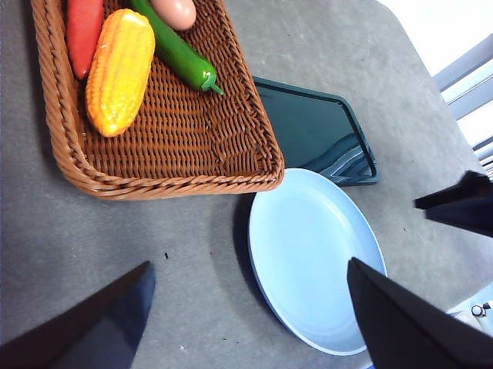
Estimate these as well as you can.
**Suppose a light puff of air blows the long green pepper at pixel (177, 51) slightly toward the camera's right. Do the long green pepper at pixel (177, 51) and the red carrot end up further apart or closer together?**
further apart

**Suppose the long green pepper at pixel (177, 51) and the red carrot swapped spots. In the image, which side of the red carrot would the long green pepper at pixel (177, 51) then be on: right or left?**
left

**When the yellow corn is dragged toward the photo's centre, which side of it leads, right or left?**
right

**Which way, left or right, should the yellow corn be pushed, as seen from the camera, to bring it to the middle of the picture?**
right

